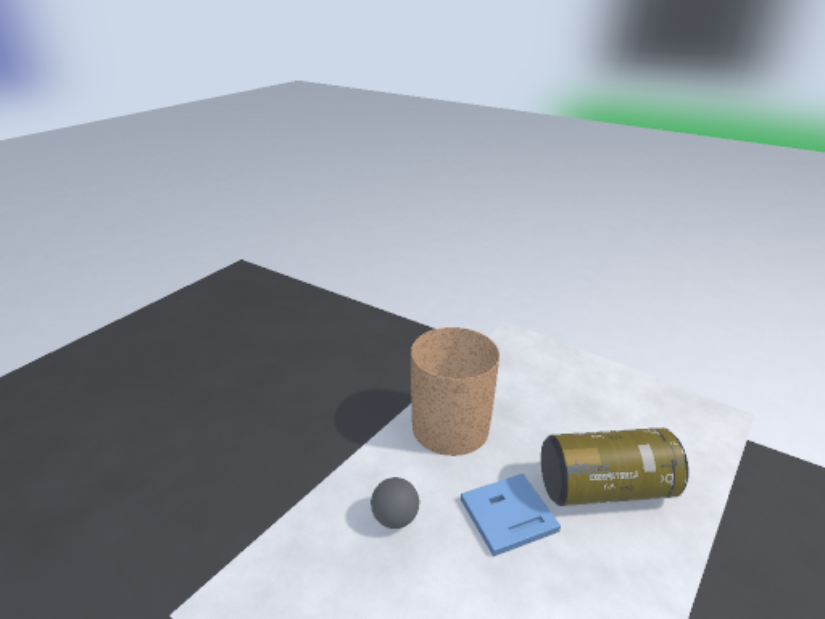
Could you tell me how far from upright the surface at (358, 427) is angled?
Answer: approx. 90 deg
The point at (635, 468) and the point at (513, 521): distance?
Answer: approx. 12.2 centimeters
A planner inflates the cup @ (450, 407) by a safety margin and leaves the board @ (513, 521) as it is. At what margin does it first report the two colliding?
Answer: approx. 5.1 centimeters
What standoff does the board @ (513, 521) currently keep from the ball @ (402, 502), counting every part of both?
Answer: approx. 4.6 centimeters
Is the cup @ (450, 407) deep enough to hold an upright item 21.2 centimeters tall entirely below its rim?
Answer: no
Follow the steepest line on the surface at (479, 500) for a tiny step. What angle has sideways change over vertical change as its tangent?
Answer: approx. 90 deg
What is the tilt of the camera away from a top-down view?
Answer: approx. 58 deg
